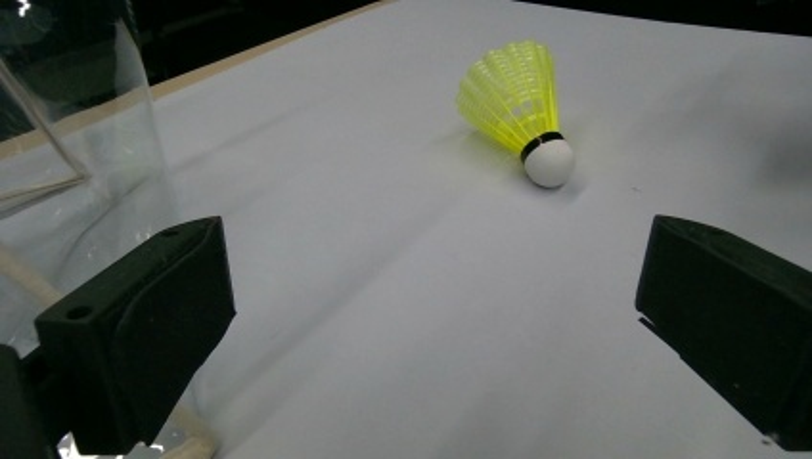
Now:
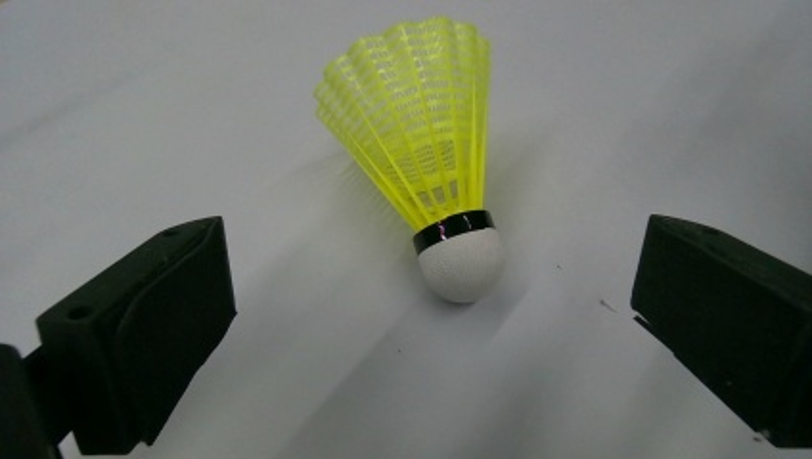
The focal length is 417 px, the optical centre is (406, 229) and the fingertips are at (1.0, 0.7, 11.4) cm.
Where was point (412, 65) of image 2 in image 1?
[518, 62]
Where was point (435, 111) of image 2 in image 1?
[531, 84]
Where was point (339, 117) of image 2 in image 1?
[475, 94]
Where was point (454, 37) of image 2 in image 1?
[537, 50]
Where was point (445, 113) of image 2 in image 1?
[536, 85]
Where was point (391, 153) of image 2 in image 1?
[507, 106]
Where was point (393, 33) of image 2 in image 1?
[507, 48]
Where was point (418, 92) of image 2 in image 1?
[522, 74]
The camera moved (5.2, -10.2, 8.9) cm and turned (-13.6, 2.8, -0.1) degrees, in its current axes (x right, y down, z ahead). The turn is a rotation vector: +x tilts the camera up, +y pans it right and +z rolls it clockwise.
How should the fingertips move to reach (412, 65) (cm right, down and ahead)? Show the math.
Match in image 1: (518, 62)
Lens distortion: small
Corrected for the turn = (518, 62) rotated by (13.6, -2.8, 0.1) degrees = (511, -64)
Parallax in y = -64 - 65 = -129 px
Pixels from centre = -64 - 229 = -293 px
Depth = (focal length * move down - pixels from centre * move ahead) / parallax = (417 * (-10.2) - (-293) * 8.9) / (-129) = (-4253.4 - (-2607.7)) / (-129) = -1645.7 / (-129) = 12.8 cm
Right of the camera = (x - centre x) * depth / focal length = (412 - 406) * 12.8 / 417 = 0.2 cm
Down from the camera = (y - centre y) * depth / focal length = (65 - 229) * 12.8 / 417 = -5.0 cm
Offset = (right, down, depth) - fingertips = (0.2, -5.0, 12.8) - (1.0, 0.7, 11.4) = (-0.8, -5.7, 1.4) cm
Between the fingers? no
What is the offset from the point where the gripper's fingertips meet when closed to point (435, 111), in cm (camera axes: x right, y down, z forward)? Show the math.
Match in image 1: (531, 84)
Lens distortion: small
Corrected for the turn = (531, 84) rotated by (13.6, -2.8, 0.1) degrees = (523, -36)
Parallax in y = -36 - 111 = -147 px
Pixels from centre = -36 - 229 = -265 px
Depth = (focal length * move down - pixels from centre * move ahead) / parallax = (417 * (-10.2) - (-265) * 8.9) / (-147) = (-4253.4 - (-2358.5)) / (-147) = -1894.9 / (-147) = 12.9 cm
Right of the camera = (x - centre x) * depth / focal length = (435 - 406) * 12.9 / 417 = 0.9 cm
Down from the camera = (y - centre y) * depth / focal length = (111 - 229) * 12.9 / 417 = -3.7 cm
Offset = (right, down, depth) - fingertips = (0.9, -3.7, 12.9) - (1.0, 0.7, 11.4) = (-0.1, -4.4, 1.5) cm
Between the fingers? no
